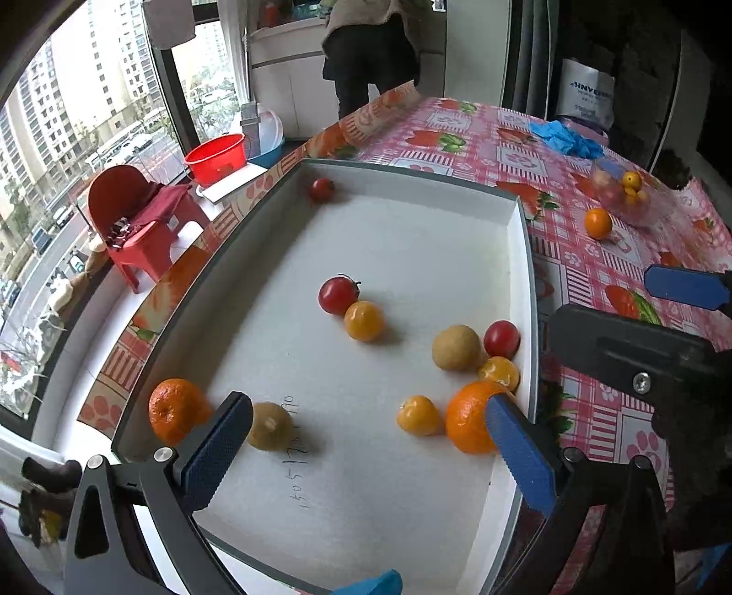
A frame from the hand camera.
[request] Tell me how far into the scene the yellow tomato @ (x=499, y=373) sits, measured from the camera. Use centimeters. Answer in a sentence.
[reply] The yellow tomato @ (x=499, y=373) sits 13.3 centimeters from the camera.
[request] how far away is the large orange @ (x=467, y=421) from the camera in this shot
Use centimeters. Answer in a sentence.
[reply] The camera is separated from the large orange @ (x=467, y=421) by 11.3 centimeters.
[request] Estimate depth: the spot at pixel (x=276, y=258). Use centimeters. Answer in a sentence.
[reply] The spot at pixel (x=276, y=258) appears at a camera distance of 21.1 centimeters.
